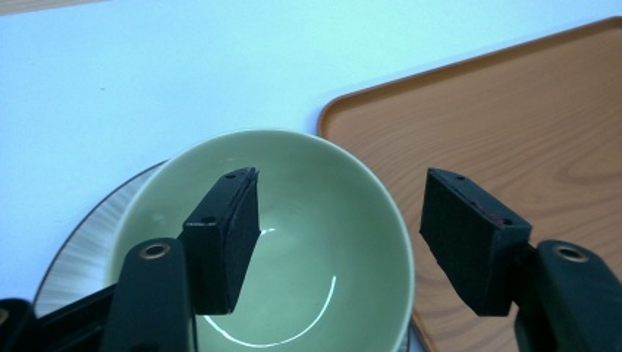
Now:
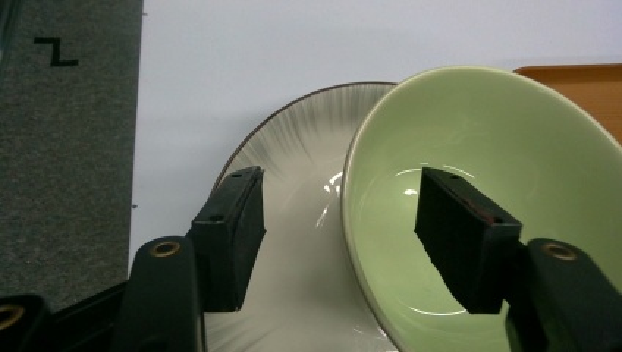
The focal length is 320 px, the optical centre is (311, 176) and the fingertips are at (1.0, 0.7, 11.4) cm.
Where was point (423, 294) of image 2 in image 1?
[263, 329]
